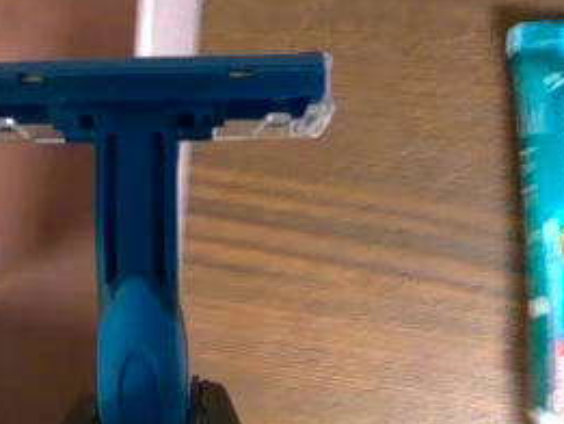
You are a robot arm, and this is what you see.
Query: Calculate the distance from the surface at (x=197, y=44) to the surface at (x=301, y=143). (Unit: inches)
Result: 2.0 inches
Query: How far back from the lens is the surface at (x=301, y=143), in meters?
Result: 0.255 meters
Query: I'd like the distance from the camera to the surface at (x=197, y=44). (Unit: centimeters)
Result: 25.0 centimeters
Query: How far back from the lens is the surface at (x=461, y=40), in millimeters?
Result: 249 millimeters
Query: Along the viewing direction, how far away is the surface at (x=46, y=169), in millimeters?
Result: 256 millimeters
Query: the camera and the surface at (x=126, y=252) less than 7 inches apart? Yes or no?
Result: Yes
